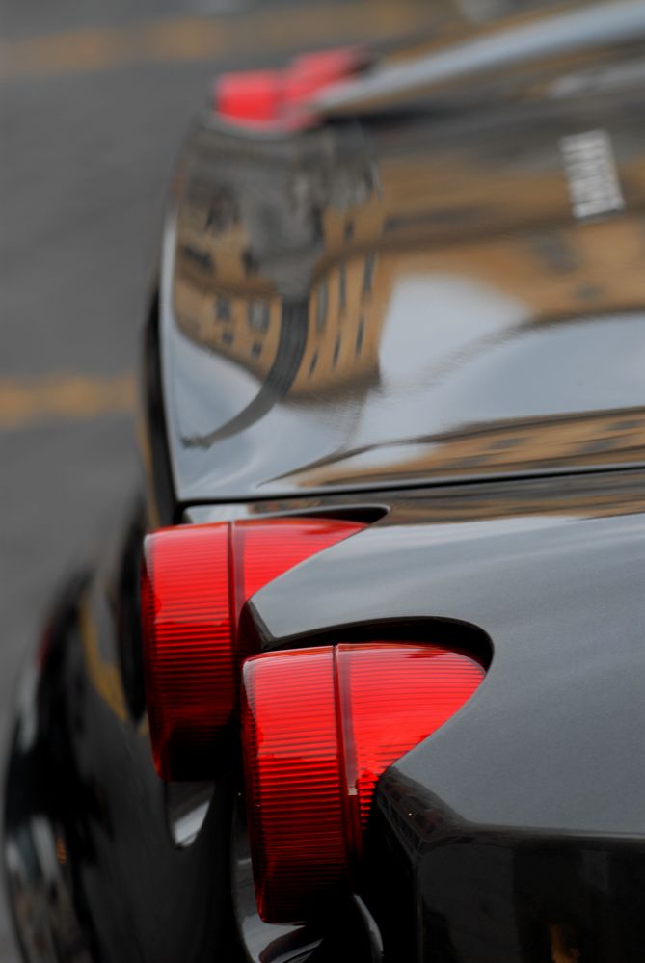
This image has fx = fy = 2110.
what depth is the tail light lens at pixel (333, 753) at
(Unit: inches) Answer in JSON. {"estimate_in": 46}
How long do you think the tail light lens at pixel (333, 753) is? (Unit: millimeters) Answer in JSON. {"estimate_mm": 163}
